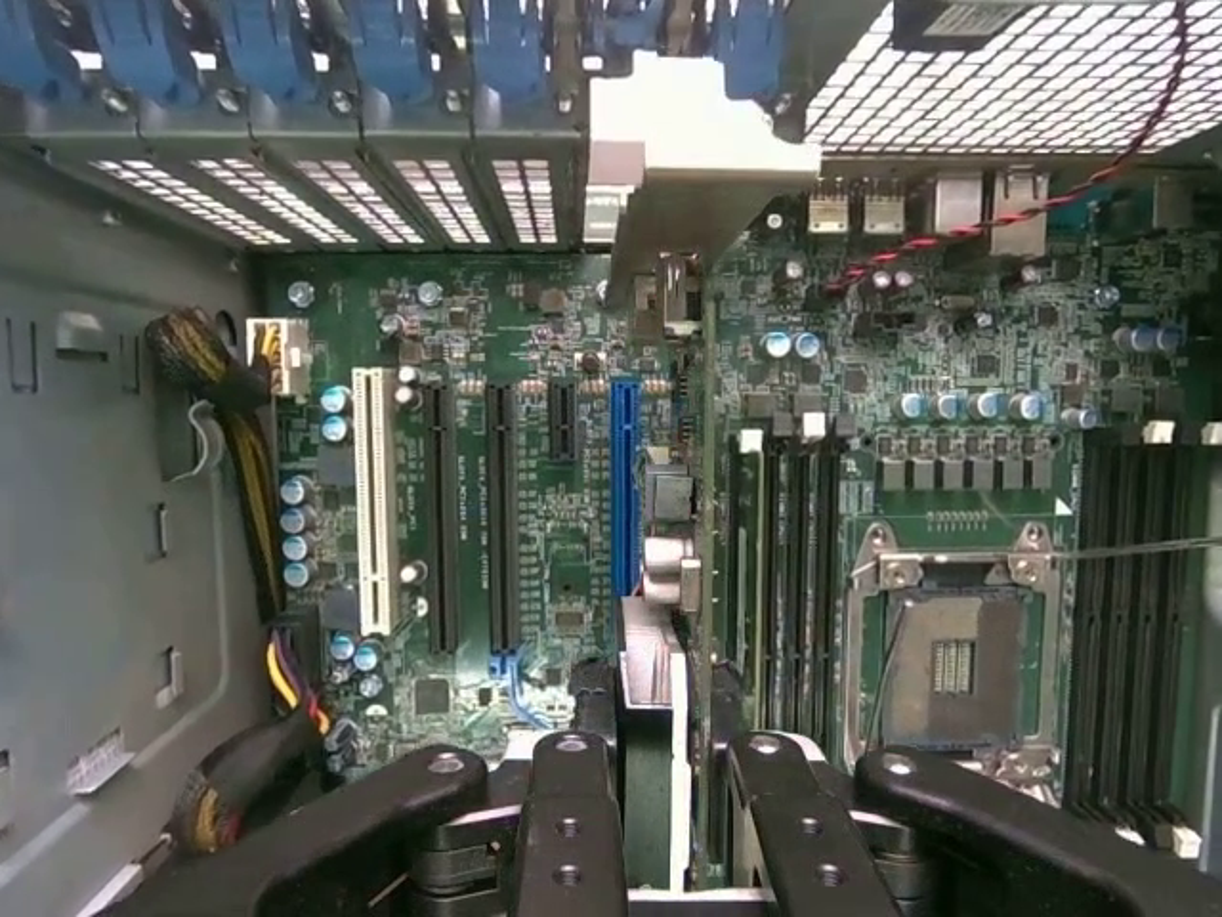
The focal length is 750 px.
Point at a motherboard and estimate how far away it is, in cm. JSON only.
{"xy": [514, 518], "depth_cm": 25.3}
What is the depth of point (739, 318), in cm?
25.2
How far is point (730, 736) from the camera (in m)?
0.118
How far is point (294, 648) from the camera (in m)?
0.231
